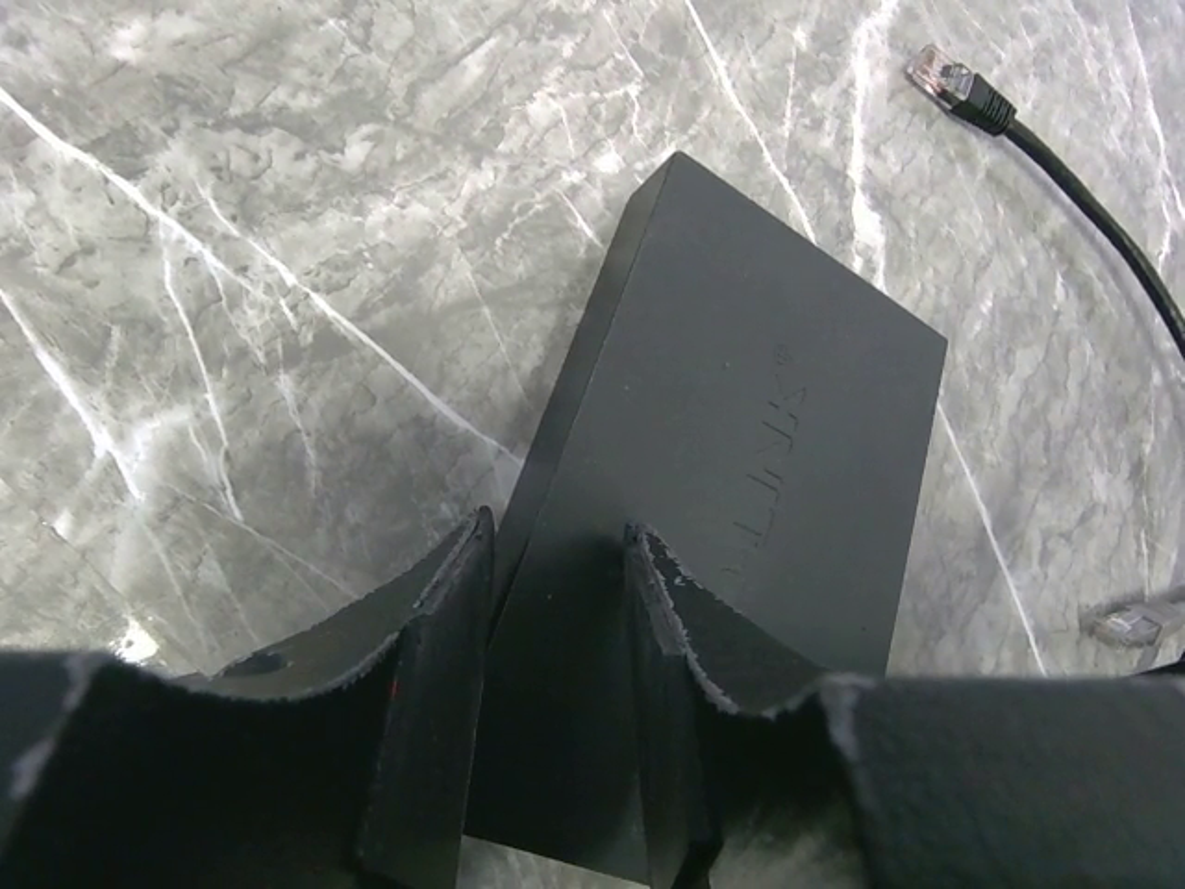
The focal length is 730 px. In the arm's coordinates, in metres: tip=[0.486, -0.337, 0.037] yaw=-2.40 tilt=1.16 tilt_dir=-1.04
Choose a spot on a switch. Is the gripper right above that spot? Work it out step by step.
Switch: at (741, 436)
Going straight down, the gripper lands at: (561, 535)
Gap right in the picture: about 0.044 m
Gap up in the picture: about 0.026 m
Picture right, in the arm's axes = (cos(yaw), sin(yaw)) = (cos(-2.40), sin(-2.40)) = (-0.737, -0.675)
Picture up, in the arm's axes = (-sin(yaw), cos(yaw)) = (0.675, -0.737)
Move = gap right * picture right + gap up * picture up = 0.044 * (-0.737, -0.675) + 0.026 * (0.675, -0.737) = (-0.015, -0.049) m
New position = tip + move = (0.486, -0.337) + (-0.015, -0.049) = (0.471, -0.386) m
Distance to move = sqrt((-0.015)^2 + (-0.049)^2) = 0.051 m
Lined up (within 0.02 m)? 0.051 >= 0.02, so no
